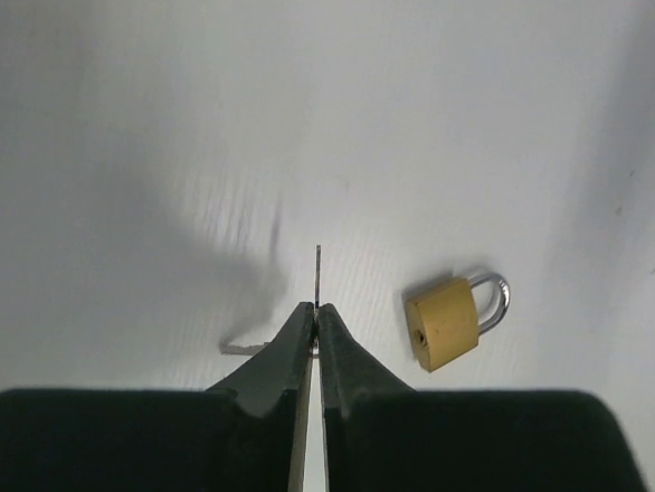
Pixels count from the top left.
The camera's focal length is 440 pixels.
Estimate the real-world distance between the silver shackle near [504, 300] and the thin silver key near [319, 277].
About 0.109 metres, straight-line.

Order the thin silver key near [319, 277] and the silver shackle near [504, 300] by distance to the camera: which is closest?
The thin silver key is in front.

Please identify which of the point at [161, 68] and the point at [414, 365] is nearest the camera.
The point at [161, 68] is closest.

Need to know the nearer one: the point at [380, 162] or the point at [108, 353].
That would be the point at [108, 353].

